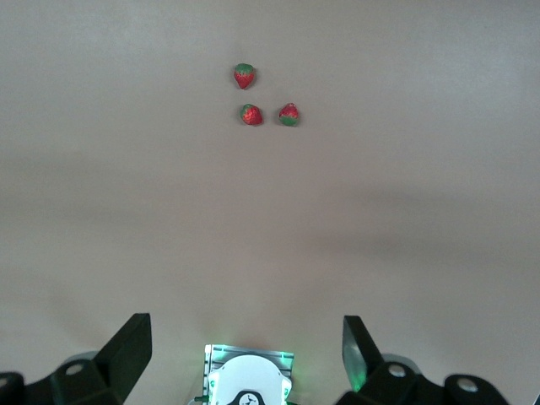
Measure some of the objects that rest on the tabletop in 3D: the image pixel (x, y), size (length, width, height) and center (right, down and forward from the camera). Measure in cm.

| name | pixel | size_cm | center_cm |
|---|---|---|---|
| red strawberry | [244, 74] | [3.5, 3.0, 2.2] | [-4.0, -20.5, 53.0] |
| red strawberry | [288, 115] | [3.5, 3.0, 2.3] | [3.2, -14.7, 54.7] |
| red strawberry | [250, 114] | [3.9, 2.9, 2.1] | [-3.0, -14.6, 54.9] |

